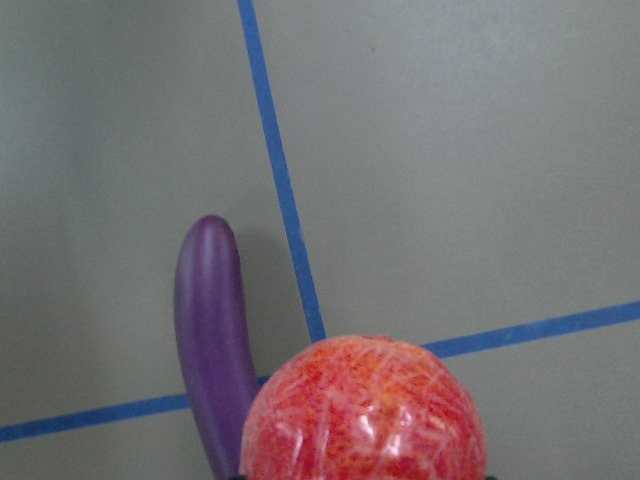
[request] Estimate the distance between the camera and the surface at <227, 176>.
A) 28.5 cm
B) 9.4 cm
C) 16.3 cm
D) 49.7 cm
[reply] A
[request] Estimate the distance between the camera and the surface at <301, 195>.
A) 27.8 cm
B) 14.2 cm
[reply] A
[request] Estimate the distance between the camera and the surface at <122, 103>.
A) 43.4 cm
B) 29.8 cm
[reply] B
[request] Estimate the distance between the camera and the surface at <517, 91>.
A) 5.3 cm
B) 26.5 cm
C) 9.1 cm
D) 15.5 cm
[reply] B
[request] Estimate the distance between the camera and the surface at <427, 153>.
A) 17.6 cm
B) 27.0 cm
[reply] B
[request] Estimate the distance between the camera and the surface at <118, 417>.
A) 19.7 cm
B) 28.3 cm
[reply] B
